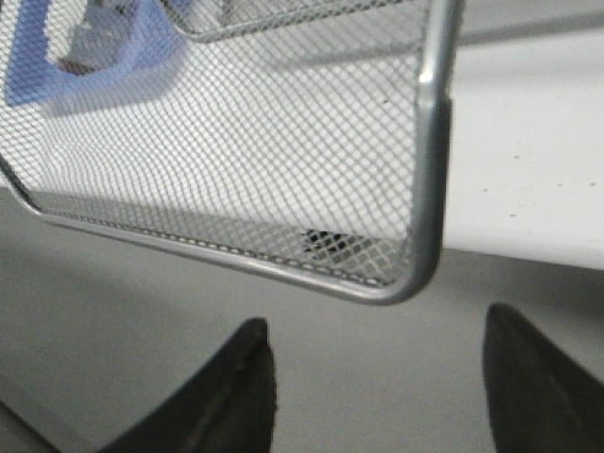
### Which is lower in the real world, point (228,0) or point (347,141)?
Point (347,141).

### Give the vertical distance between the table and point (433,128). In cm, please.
12.7 cm.

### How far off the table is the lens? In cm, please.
21.3 cm.

